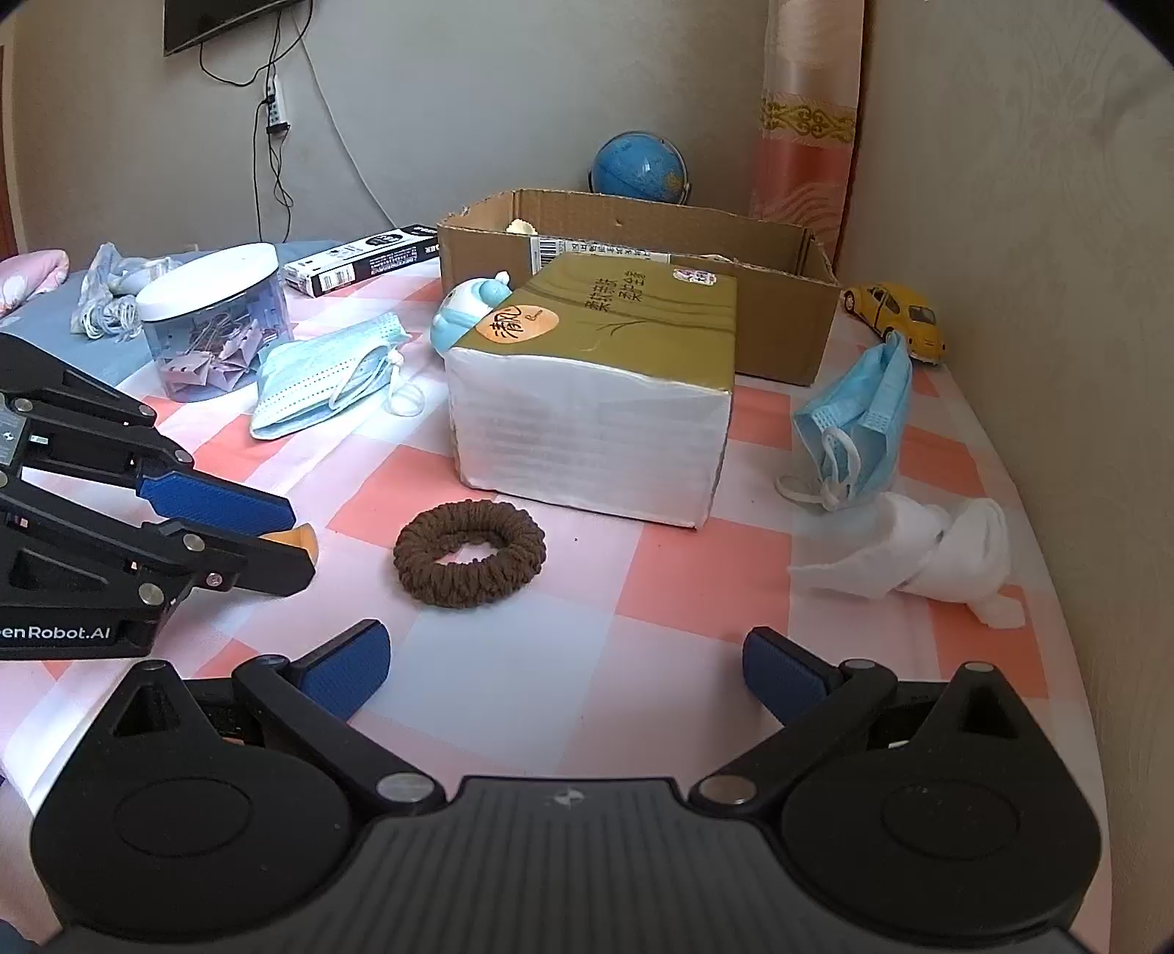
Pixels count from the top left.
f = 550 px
**Question:** Teleop here, how wide is the brown hair scrunchie at [438, 531] so I can set the jaws?
**Answer:** 47 millimeters

**Question:** Please tell me the depth of the blue globe at [637, 164] as seen from the camera.
**Answer:** 927 millimeters

